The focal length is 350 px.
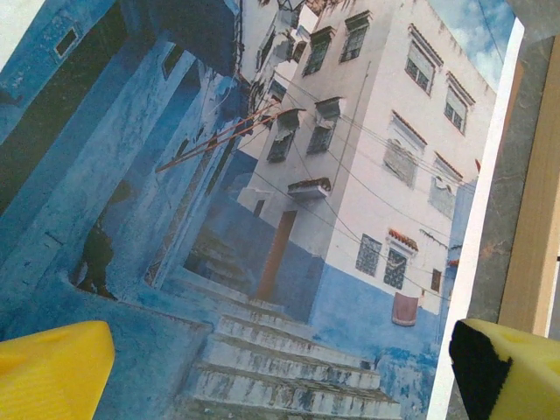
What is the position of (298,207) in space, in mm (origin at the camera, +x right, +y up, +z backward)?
(12, 2, -172)

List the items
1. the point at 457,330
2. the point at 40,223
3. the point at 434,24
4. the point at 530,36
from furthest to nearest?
the point at 530,36
the point at 434,24
the point at 40,223
the point at 457,330

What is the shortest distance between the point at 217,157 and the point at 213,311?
6.7cm

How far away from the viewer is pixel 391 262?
206 mm

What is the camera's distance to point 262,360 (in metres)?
0.16

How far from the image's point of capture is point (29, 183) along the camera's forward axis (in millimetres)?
115

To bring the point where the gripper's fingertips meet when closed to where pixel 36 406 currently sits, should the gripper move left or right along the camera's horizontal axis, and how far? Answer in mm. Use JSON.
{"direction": "left", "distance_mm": 49}

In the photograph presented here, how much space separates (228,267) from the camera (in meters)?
0.15

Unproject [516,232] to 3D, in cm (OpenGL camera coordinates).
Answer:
(20.4, -1.8, -28.8)

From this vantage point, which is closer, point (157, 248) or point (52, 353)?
point (52, 353)

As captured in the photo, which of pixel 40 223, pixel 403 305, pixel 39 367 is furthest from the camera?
pixel 403 305

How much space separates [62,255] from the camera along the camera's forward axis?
0.393 ft

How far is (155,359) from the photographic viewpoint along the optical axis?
135 millimetres

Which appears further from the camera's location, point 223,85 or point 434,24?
point 434,24

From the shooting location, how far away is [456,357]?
0.09m

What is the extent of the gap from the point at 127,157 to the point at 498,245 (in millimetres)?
280

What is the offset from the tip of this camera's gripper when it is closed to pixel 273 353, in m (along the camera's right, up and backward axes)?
(-0.002, -0.033, -0.069)

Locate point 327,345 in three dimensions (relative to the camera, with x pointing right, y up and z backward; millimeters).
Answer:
(27, -70, -179)

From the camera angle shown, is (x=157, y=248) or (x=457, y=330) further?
(x=157, y=248)

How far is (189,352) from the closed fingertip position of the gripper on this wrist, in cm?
6.6

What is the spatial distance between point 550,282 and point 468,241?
3.29 inches

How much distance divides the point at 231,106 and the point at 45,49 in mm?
71

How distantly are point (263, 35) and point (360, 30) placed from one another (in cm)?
6.8

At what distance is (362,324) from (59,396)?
0.503 feet

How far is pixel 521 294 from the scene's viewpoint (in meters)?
0.27

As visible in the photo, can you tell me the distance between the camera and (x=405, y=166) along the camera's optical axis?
21.5cm

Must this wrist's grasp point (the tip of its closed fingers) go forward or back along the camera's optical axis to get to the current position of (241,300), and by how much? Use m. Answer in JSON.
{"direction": "forward", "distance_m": 0.061}
